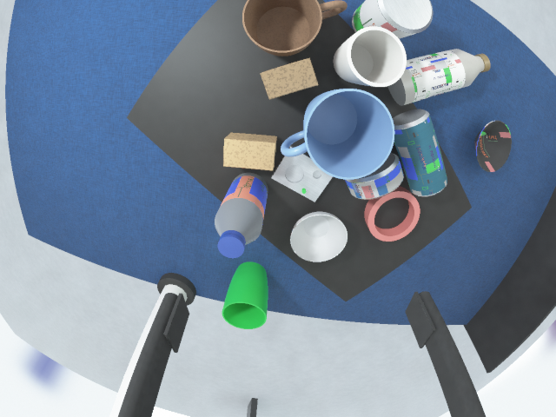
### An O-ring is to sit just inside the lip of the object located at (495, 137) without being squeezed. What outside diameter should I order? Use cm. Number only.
9.1

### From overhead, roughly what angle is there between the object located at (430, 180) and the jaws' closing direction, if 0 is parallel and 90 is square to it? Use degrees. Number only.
60

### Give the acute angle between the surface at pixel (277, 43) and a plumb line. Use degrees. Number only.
90

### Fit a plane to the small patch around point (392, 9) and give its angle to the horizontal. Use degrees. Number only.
1

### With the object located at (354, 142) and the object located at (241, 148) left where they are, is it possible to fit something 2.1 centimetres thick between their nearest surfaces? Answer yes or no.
No.

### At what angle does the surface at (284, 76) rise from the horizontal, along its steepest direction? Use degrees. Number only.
0

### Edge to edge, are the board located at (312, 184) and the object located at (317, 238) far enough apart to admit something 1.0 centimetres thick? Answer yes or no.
Yes.

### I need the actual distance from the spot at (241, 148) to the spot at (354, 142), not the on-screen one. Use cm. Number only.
15.7

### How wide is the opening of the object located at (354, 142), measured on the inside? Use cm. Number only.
9.2

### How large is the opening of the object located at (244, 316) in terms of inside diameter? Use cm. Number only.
7.1

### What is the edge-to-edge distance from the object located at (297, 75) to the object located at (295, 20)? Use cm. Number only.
1.3

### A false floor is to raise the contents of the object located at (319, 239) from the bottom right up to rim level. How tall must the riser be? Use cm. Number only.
3.9

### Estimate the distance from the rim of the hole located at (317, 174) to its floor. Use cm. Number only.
0.5

